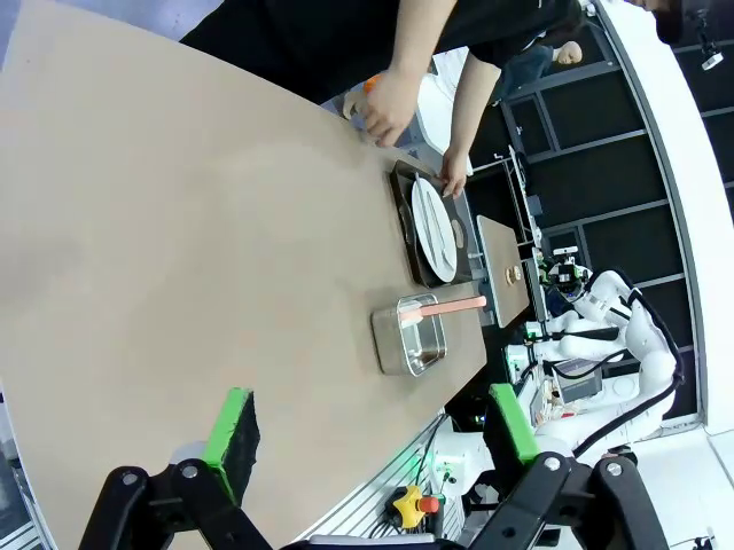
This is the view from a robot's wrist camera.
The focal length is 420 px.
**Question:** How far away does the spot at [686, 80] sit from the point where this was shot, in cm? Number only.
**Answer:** 286.1

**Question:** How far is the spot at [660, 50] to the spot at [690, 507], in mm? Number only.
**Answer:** 4245

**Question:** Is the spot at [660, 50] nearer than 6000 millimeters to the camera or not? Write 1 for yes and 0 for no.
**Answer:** 1

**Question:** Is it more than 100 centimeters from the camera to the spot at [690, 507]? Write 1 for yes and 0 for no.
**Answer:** 1

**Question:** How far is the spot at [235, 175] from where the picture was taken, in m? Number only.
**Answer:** 0.463

